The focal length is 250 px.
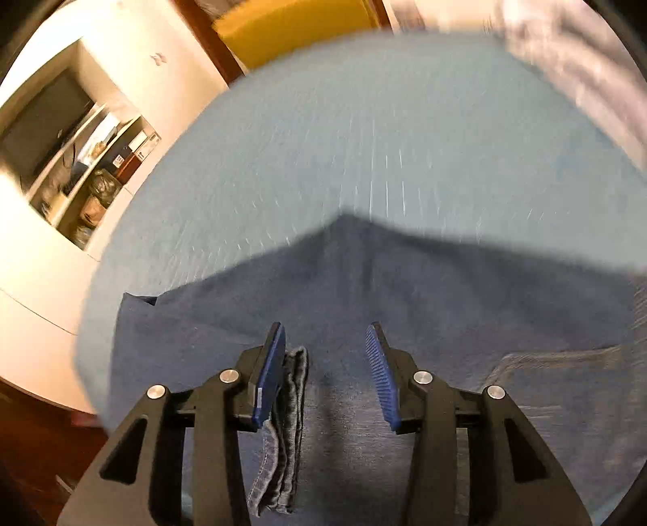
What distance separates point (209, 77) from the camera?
5.392ft

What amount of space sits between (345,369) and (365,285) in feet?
0.23

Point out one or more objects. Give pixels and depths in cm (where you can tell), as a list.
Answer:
- pant hems [292,388]: 17.2 cm
- pants [404,291]: 18.9 cm
- television [36,117]

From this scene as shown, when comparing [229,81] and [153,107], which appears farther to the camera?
[229,81]

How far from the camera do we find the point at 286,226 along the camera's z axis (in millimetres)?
284

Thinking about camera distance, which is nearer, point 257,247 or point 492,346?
point 492,346

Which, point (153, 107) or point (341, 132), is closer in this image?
point (341, 132)

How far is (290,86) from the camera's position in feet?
1.97

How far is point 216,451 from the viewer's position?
46 mm

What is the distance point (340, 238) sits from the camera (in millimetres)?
239

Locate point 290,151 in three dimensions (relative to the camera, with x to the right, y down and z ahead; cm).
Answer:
(-5.6, -19.0, 37.3)

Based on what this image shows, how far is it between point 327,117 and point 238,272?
327 millimetres

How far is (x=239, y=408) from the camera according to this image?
0.07m

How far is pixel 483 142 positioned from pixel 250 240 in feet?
1.08

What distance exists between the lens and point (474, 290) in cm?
16.5

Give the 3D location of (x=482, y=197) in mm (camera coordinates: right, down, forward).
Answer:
(162, -73, 213)

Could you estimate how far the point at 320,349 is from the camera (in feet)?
0.62

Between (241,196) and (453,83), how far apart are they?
46.7 cm
